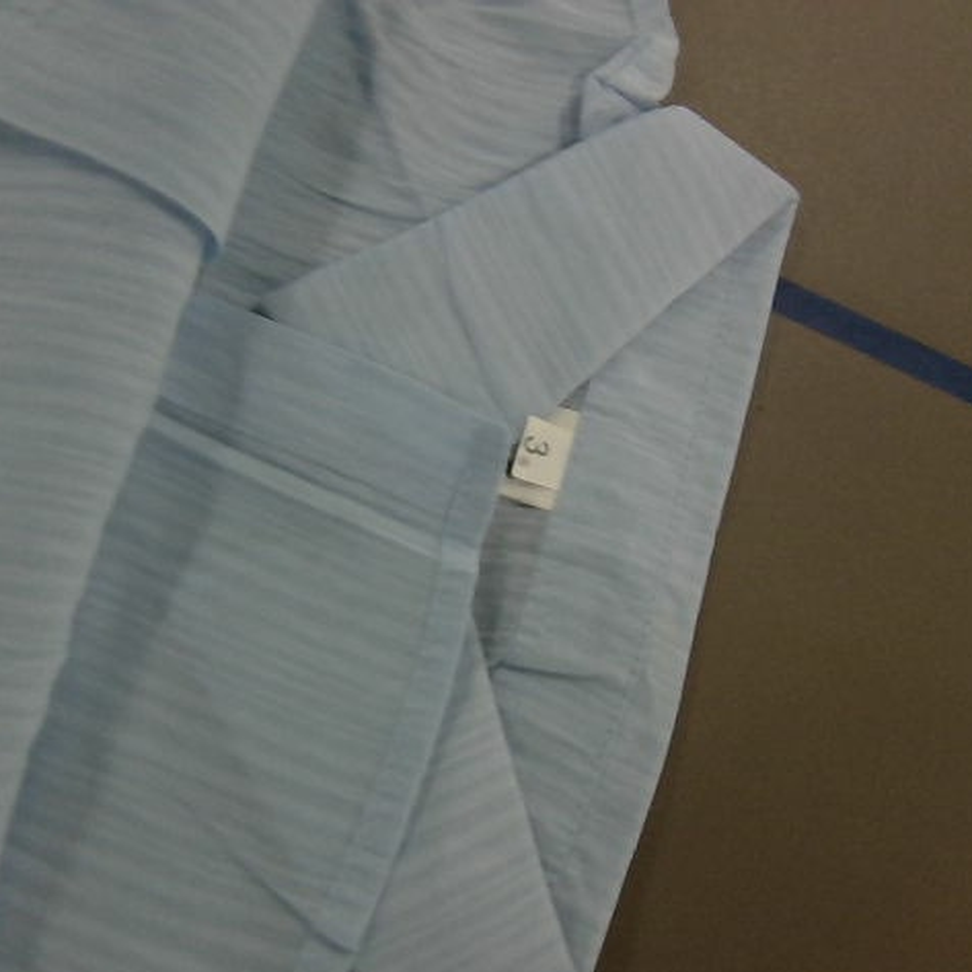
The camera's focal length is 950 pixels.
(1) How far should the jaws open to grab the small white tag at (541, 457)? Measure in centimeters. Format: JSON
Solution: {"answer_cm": 1.3}
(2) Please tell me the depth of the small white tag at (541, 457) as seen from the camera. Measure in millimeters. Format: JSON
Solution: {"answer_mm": 220}
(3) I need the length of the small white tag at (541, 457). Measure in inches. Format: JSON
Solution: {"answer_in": 0.9}
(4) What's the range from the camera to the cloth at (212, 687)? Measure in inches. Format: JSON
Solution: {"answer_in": 7.7}
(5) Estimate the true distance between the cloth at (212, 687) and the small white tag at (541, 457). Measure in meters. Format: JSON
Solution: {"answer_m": 0.088}
